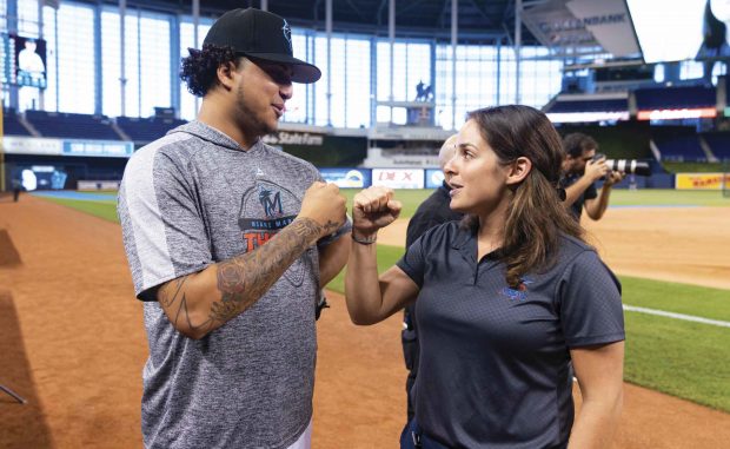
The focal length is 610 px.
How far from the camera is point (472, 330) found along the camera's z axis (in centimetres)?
236

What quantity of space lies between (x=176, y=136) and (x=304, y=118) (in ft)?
252

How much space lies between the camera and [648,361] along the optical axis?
6941 millimetres

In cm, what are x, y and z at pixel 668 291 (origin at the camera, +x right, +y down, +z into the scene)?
(530, 117, 1061)

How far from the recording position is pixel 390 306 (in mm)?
2816

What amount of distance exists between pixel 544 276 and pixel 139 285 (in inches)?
57.6

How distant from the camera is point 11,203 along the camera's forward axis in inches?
1454

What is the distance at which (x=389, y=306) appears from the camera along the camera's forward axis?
2.81 metres

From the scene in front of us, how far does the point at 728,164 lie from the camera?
57.0m

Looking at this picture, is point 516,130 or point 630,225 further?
point 630,225

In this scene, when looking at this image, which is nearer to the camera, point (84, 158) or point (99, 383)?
point (99, 383)

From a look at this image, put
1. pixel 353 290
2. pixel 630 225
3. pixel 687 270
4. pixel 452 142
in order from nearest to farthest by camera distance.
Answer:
pixel 353 290 < pixel 452 142 < pixel 687 270 < pixel 630 225

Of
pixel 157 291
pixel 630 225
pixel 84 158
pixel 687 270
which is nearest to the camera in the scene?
pixel 157 291

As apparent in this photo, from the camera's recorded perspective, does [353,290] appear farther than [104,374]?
No

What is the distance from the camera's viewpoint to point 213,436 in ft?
7.41

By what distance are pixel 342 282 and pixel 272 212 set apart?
31.6ft

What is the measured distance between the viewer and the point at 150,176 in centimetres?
212

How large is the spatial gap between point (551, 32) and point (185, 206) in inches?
3127

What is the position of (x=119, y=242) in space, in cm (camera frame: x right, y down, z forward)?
(-742, 53, 1836)

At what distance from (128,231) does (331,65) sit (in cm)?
7799

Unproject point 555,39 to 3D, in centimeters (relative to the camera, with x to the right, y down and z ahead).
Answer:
(2354, -2288, 7519)

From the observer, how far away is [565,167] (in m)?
5.94

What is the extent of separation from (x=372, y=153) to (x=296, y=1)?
2086 centimetres
